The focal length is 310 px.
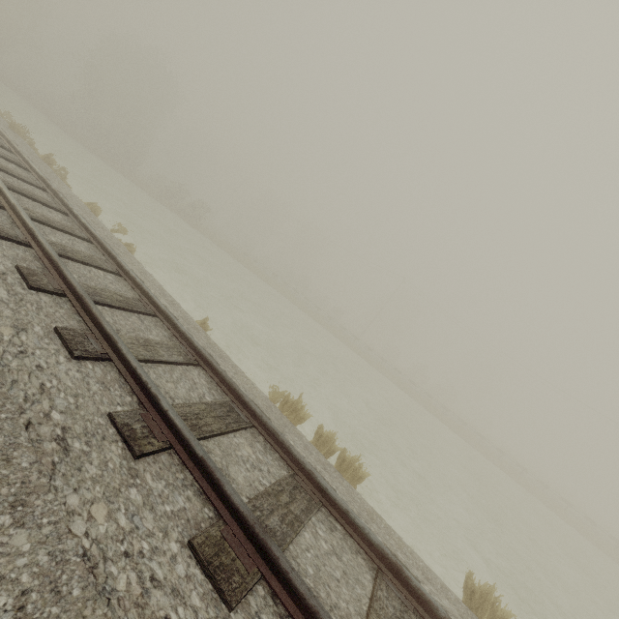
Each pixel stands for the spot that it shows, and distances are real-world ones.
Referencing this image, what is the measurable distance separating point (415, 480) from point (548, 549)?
31.6ft

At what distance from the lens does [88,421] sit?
111 inches

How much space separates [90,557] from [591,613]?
56.9 ft

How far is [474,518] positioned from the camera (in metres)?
12.1

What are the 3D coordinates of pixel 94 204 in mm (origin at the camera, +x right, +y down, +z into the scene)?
(-7143, -3483, 10273)

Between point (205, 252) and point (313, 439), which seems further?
point (205, 252)

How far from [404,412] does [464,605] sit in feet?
61.2

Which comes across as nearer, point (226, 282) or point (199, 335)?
point (199, 335)

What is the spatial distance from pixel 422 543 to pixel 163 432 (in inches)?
306

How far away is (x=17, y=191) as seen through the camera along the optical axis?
6.63 m

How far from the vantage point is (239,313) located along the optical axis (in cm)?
1639

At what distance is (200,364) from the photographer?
5094 mm

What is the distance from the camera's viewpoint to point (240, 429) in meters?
4.27

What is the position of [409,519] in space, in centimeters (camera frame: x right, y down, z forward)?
(272, 571, 841)

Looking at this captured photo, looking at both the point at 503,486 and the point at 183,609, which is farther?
the point at 503,486

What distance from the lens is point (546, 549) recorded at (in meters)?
14.6

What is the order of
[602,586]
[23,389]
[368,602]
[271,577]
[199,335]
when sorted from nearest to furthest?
[271,577]
[23,389]
[368,602]
[199,335]
[602,586]

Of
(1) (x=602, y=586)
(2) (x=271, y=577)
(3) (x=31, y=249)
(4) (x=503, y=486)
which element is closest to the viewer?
(2) (x=271, y=577)

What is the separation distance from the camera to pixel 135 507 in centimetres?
243

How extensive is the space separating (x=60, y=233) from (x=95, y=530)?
6207 millimetres

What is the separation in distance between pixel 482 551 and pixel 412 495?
2652mm
